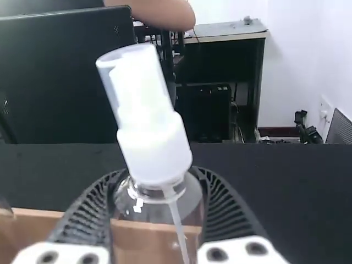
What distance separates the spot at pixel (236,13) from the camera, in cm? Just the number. 148.3
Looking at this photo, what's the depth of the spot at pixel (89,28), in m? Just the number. 0.555
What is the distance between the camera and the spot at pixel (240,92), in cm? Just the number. 163.2
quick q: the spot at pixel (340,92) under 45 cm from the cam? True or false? False.
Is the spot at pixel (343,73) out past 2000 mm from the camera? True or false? False.
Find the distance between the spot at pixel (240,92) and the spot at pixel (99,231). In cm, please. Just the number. 163.9
